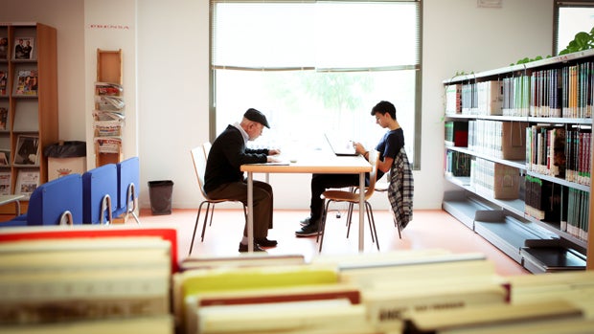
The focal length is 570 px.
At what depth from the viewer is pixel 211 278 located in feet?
3.43

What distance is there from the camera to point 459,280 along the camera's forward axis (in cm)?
106

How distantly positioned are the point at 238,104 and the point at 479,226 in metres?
3.08

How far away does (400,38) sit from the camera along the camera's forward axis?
6660 mm

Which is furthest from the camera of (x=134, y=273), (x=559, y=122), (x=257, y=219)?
(x=257, y=219)

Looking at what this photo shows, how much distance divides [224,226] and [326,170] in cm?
207

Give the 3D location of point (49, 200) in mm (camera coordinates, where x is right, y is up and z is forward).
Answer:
(-1270, -172, 2918)

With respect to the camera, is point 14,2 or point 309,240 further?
point 14,2

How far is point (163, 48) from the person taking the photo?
6.63 metres

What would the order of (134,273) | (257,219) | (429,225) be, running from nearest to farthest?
(134,273), (257,219), (429,225)

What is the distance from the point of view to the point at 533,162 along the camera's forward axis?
4.17 meters

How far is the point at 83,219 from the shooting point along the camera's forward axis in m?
3.57

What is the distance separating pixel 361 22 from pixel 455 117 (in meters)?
1.55

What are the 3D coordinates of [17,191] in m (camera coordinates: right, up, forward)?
(-3.11, -0.28, 6.34)

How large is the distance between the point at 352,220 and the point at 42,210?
3662 millimetres

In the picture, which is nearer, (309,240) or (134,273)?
(134,273)

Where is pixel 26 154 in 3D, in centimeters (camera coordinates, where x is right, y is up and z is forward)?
(-301, 14, 632)

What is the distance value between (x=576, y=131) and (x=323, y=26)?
11.9 feet

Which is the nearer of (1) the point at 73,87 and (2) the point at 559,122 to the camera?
(2) the point at 559,122

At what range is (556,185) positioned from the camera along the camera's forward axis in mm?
4047

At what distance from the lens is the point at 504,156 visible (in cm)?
497

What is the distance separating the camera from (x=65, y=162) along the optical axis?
626 cm

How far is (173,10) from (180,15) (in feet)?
0.33
